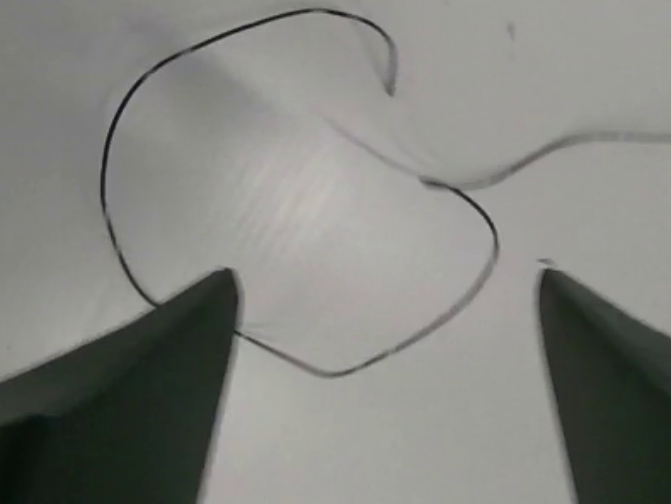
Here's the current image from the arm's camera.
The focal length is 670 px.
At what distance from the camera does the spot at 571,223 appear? It's roughly 0.305 meters from the lens.
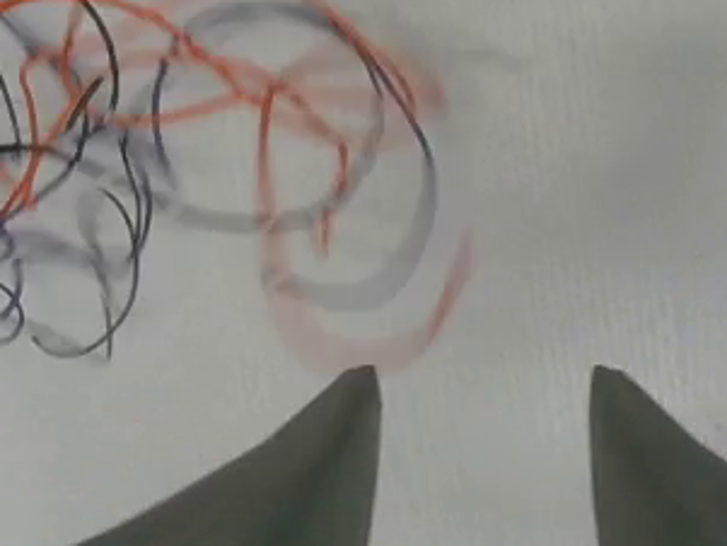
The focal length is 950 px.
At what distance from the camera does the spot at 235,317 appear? It's roughly 0.332 meters from the lens.
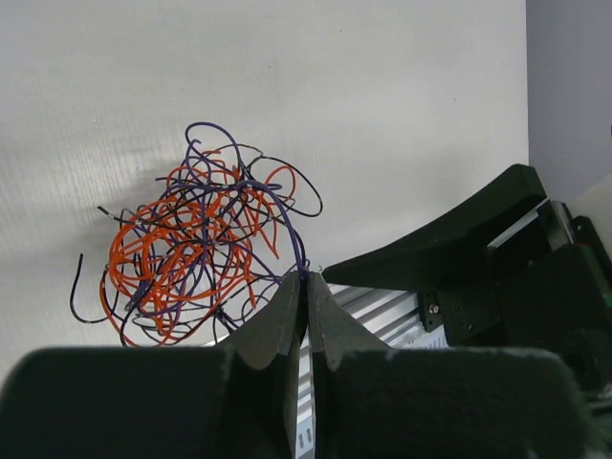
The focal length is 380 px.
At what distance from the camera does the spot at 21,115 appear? It's roughly 0.238 meters from the lens.
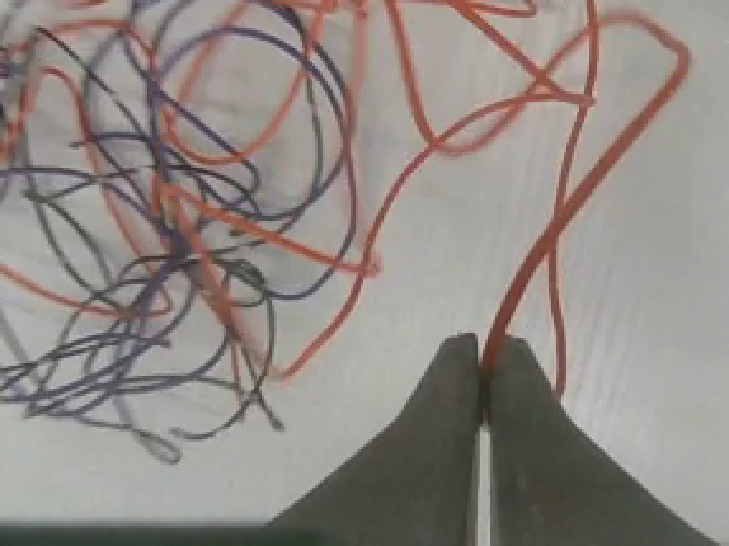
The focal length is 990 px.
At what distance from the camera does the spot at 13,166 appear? It's roughly 0.350 meters from the lens.
